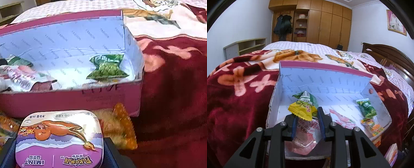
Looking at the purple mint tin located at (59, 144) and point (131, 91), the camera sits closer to the purple mint tin located at (59, 144).
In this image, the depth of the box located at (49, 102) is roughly 0.18 m.
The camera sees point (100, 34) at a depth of 0.30 m.
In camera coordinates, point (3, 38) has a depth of 0.30 m.
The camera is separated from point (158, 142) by 0.17 m.
